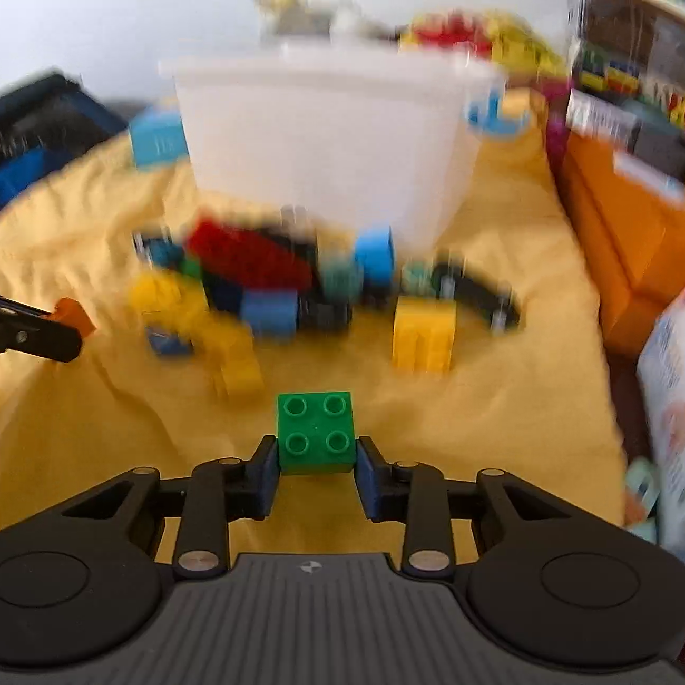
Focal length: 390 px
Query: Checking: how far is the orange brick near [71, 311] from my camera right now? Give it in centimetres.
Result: Around 20.1 cm
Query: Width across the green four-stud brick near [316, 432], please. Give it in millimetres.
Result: Around 25 mm
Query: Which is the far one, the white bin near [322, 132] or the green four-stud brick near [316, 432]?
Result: The white bin
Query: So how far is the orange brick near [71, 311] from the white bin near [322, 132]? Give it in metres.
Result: Around 0.199 m
